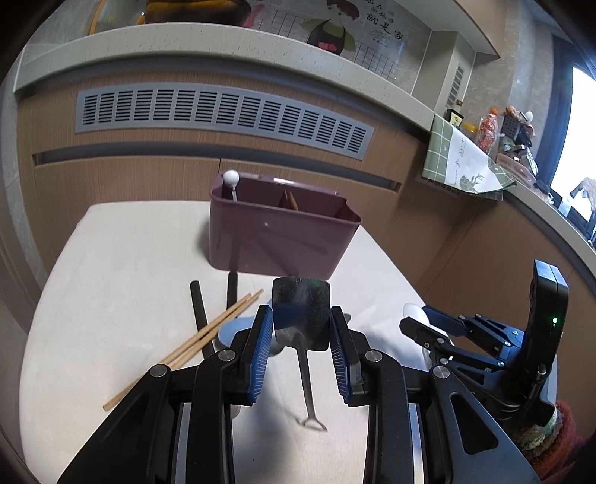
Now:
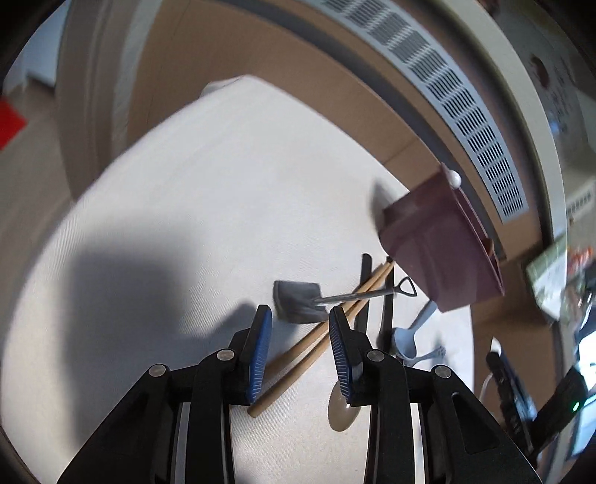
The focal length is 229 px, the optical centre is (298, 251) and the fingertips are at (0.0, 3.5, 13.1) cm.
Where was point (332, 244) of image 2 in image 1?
[161, 291]
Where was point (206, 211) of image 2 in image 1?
[81, 309]
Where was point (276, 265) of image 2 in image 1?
[121, 324]
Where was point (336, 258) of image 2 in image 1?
[166, 298]
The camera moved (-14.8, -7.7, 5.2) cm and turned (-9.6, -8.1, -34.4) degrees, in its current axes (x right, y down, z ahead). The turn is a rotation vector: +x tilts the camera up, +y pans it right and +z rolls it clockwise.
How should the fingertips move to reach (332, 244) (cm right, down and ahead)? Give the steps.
In image 1: (161, 291)
Lens distortion: too large to triangulate
Depth by eye ≈ 20.2 cm
Right of the camera = (x - centre x) * depth / focal length = (332 - 298) * 20.2 / 229 = 3.0 cm
Down from the camera = (y - centre y) * depth / focal length = (244 - 251) * 20.2 / 229 = -0.6 cm
Offset = (right, down, depth) - fingertips = (3.0, -0.6, 20.2) - (0.0, 3.5, 13.1) = (3.0, -4.1, 7.1) cm
Would closing now pinch that exact spot? no
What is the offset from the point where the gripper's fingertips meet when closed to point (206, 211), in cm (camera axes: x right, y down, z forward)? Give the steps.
In image 1: (81, 309)
Lens distortion: too large to triangulate
Depth by eye ≈ 14.4 cm
Right of the camera ≈ -6.2 cm
Down from the camera ≈ -2.7 cm
Offset = (right, down, depth) - fingertips = (-6.2, -2.7, 14.4) - (0.0, 3.5, 13.1) = (-6.2, -6.2, 1.3) cm
Would closing now pinch that exact spot? no
